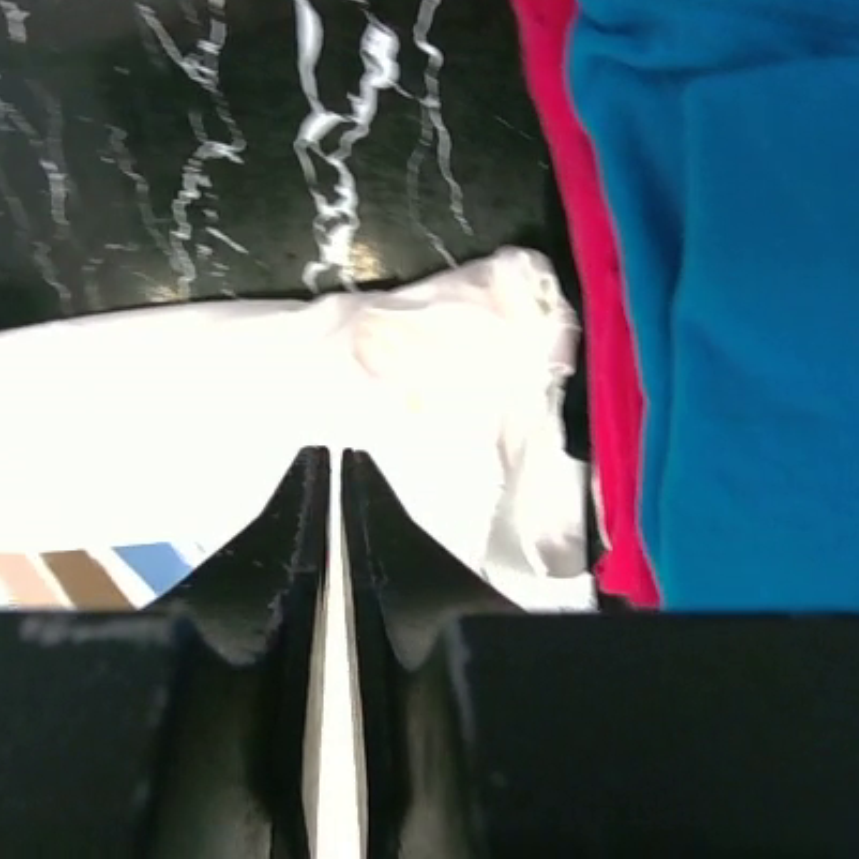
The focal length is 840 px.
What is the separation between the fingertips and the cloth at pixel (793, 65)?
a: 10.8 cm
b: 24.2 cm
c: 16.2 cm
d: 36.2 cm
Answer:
a
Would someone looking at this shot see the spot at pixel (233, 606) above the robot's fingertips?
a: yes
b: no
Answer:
b
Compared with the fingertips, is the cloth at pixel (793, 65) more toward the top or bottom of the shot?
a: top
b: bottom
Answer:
a
